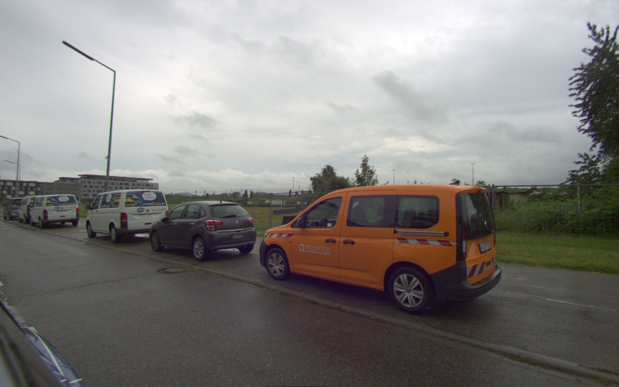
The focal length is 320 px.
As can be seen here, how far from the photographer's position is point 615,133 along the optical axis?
20.1m

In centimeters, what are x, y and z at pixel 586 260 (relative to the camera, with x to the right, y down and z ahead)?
(617, 144, 704)

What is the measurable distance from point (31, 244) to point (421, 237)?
1427cm

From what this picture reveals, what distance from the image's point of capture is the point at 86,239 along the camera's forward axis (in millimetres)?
14109

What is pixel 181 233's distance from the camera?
8.73m

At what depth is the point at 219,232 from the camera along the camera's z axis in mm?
8166

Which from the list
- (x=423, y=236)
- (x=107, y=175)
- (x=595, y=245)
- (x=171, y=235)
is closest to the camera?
(x=423, y=236)

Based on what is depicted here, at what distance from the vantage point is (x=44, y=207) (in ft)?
62.1

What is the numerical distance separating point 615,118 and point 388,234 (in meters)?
21.8

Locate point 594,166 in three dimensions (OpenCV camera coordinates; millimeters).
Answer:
(17105, -1491, 18991)

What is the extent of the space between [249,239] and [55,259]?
5265 millimetres

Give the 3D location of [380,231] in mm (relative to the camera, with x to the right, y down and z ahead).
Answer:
(1100, 545, 4651)

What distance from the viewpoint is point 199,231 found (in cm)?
822

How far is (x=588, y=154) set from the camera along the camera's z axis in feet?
60.1

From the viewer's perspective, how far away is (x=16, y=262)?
8065mm

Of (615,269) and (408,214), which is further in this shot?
(615,269)

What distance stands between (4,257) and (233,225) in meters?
6.35

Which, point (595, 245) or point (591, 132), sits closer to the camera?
point (595, 245)

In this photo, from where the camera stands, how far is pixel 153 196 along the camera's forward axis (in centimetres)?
1252

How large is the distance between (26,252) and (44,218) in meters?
11.1

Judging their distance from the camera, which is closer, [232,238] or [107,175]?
[232,238]

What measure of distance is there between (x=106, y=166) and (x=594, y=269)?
19731mm

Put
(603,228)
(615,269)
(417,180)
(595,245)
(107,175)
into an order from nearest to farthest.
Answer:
(417,180) < (615,269) < (595,245) < (603,228) < (107,175)
